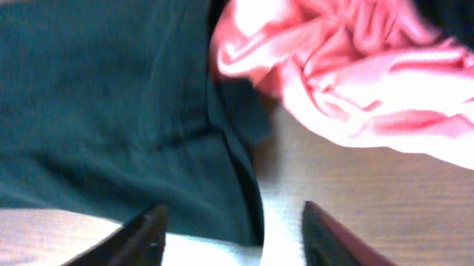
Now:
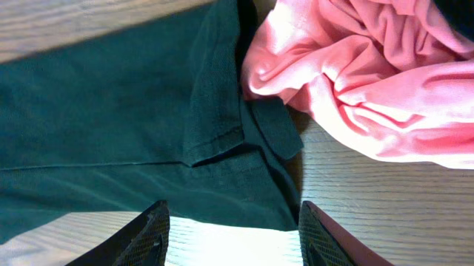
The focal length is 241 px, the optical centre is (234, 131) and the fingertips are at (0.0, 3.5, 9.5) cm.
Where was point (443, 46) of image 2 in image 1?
[408, 34]
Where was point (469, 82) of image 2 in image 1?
[431, 69]
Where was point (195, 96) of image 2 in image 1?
[157, 71]
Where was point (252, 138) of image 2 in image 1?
[217, 121]
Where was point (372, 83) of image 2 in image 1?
[341, 67]
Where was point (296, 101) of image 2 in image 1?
[265, 83]
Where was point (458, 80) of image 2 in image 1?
[422, 67]
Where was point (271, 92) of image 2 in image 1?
[240, 72]
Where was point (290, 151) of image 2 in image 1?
[259, 135]
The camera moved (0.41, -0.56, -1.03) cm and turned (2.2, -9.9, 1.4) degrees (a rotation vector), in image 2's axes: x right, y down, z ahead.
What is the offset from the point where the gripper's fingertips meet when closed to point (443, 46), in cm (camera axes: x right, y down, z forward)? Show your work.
Match in image 1: (408, 34)
Lens distortion: small
With the camera's turn undone = (408, 34) rotated by (-2.2, 9.9, -1.4) degrees = (474, 25)
Disparity in x = 474 - 443 = 31 px
Pixels from centre = 474 - 234 = 240 px
Depth = (focal length * move right - pixels from centre * move ahead) / disparity = (241 * 0.41 - 240 * (-1.03)) / 31 = (98.81 - (-247.2)) / 31 = 346.01 / 31 = 11.2 cm
Right of the camera = (x - centre x) * depth / focal length = (443 - 234) * 11.2 / 241 = 9.7 cm
Down from the camera = (y - centre y) * depth / focal length = (46 - 131) * 11.2 / 241 = -4.0 cm
From the fingertips = (right, down, depth) - fingertips = (9.7, -4.0, 11.2) - (0.0, 3.5, 9.5) = (9.7, -7.5, 1.7) cm
Between the fingers? no
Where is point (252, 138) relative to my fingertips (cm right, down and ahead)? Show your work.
Match in image 1: (217, 121)
Lens distortion: small
With the camera's turn undone = (217, 121) rotated by (-2.2, 9.9, -1.4) degrees = (259, 130)
Disparity in y = 130 - 138 = -8 px, too small to triangulate
Depth ~ 17.0 cm
Right of the camera = (x - centre x) * depth / focal length = (252 - 234) * 17.0 / 241 = 1.3 cm
Down from the camera = (y - centre y) * depth / focal length = (138 - 131) * 17.0 / 241 = 0.5 cm
From the fingertips = (right, down, depth) - fingertips = (1.3, 0.5, 17.0) - (0.0, 3.5, 9.5) = (1.3, -3.0, 7.5) cm
Between the fingers? no
